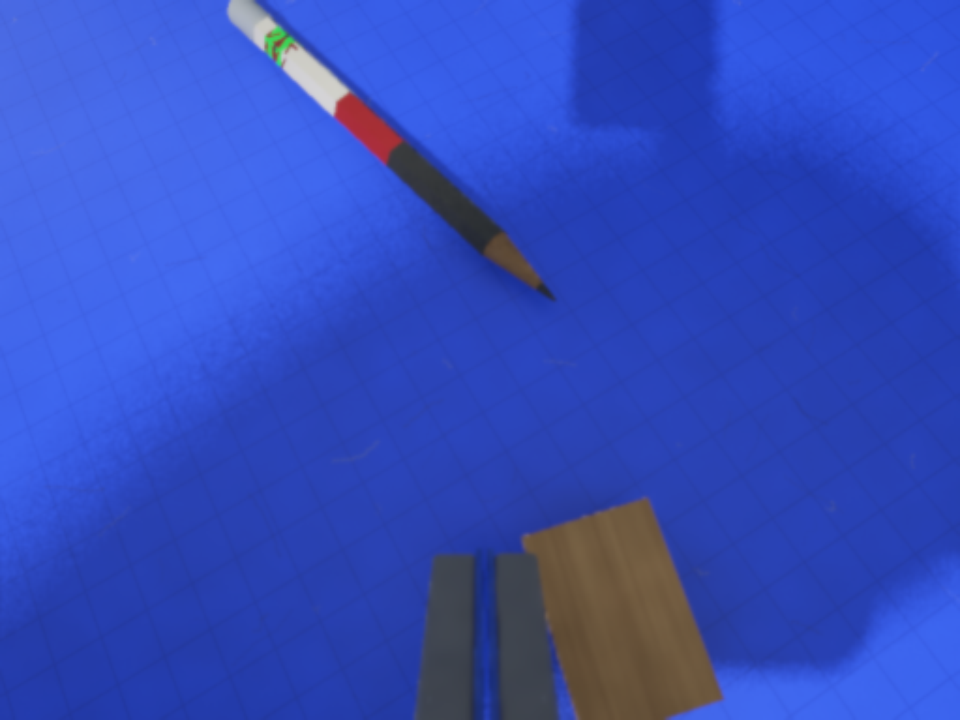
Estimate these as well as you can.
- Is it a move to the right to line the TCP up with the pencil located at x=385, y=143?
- nope
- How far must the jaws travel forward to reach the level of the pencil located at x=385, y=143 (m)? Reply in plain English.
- Looks like 0.083 metres.
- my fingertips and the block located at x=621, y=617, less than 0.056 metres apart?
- yep
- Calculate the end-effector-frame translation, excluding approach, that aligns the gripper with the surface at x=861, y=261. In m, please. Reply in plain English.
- Approximately 0.103 metres right and 0.049 metres up.
